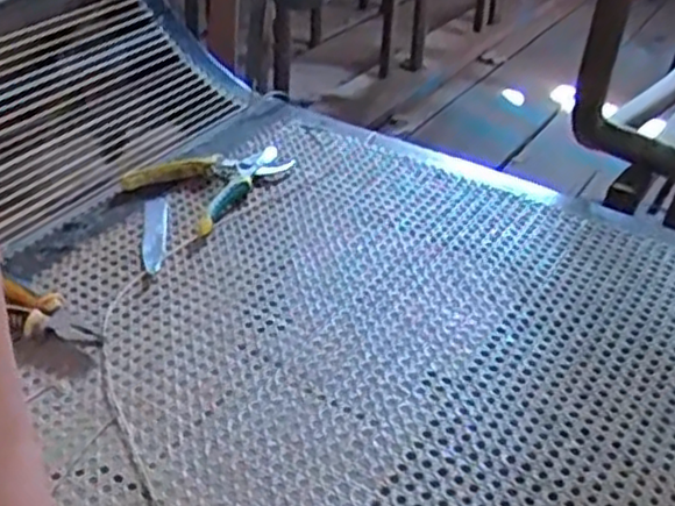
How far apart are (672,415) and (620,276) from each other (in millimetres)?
201

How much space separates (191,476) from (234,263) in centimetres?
27.3

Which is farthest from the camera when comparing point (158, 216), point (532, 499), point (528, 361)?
point (158, 216)

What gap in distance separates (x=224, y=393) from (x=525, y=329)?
285mm

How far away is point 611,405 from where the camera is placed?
68.6 centimetres

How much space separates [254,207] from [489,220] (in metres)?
0.266

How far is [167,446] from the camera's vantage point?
0.608 m

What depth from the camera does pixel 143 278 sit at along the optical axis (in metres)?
0.772

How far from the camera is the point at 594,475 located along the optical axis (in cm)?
61.5

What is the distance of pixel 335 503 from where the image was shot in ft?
1.886

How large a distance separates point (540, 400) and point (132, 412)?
0.332 metres

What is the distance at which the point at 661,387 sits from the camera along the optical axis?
70.1 cm

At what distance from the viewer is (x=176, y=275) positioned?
782 millimetres

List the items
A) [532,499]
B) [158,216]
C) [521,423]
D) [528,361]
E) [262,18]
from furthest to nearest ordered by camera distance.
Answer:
[262,18] → [158,216] → [528,361] → [521,423] → [532,499]

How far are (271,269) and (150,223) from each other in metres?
0.143

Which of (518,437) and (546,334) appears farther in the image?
(546,334)

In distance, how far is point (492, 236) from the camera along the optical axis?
2.938ft

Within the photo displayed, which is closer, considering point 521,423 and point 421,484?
point 421,484

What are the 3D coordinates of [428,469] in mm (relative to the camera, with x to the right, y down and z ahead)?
(68, 161, 608)

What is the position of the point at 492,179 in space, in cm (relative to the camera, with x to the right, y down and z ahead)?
(19.0, -9.0, 100.4)

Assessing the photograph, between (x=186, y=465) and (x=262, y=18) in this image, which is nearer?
(x=186, y=465)

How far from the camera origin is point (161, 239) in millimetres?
824

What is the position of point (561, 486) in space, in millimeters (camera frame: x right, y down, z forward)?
(164, 171, 605)
